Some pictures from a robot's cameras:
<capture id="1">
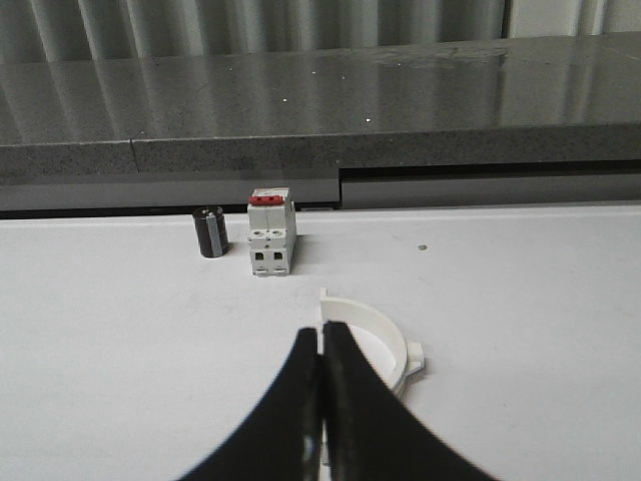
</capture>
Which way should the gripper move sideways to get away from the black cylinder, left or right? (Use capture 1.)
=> right
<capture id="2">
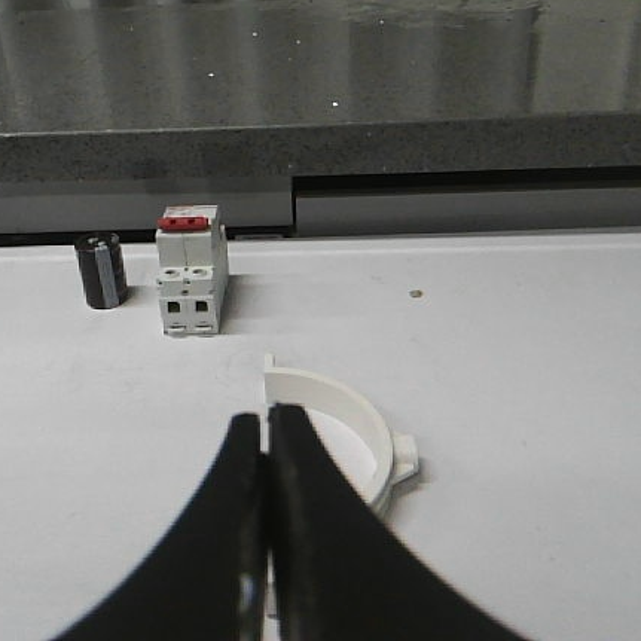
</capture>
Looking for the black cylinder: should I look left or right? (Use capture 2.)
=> left
